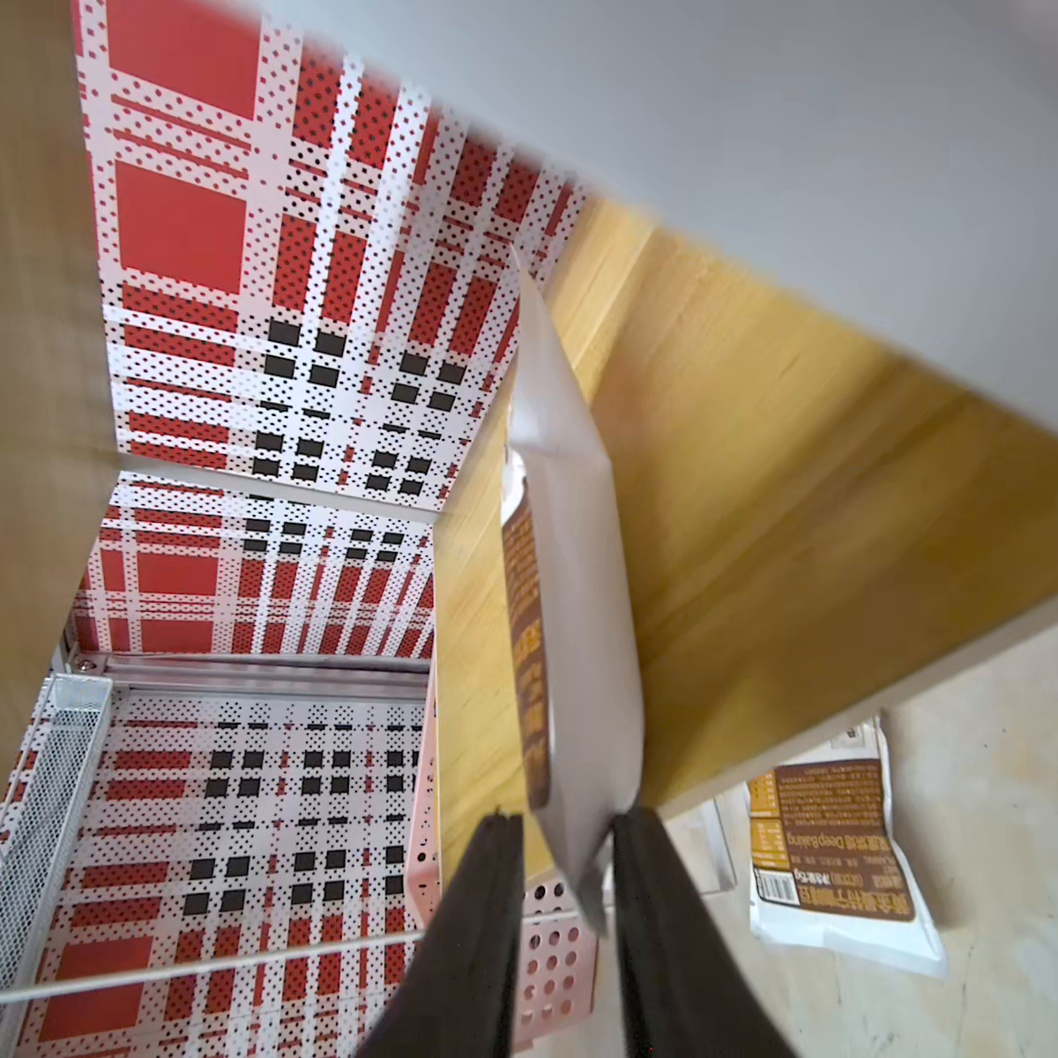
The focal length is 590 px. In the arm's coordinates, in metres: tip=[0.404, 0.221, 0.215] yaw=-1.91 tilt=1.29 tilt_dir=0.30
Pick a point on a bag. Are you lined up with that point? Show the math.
Bag: pixel (833, 890)
Spot straight below the gripper: (564, 857)
Offset right in the picture ~ -0.114 m (as if seen from straight overhead; perspective puts the point's pixel right of the landing spot)
Offset up in the picture ~ -0.023 m
Picture right, in the arm's axes = (cos(yaw), sin(yaw)) = (cos(-1.91), sin(-1.91)) = (-0.333, -0.943)
Picture up, in the arm's axes = (-sin(yaw), cos(yaw)) = (0.943, -0.333)
Move = offset right * picture right + offset up * picture up = -0.114 * (-0.333, -0.943) + (-0.023) * (0.943, -0.333) = (0.016, 0.115) m
Goal = tip + move = (0.404, 0.221) + (0.016, 0.115) = (0.420, 0.336) m
Length of the move = sqrt(0.016**2 + 0.115**2) = 0.116 m
Lined up (within 0.02 m)? 0.116 >= 0.02, so no
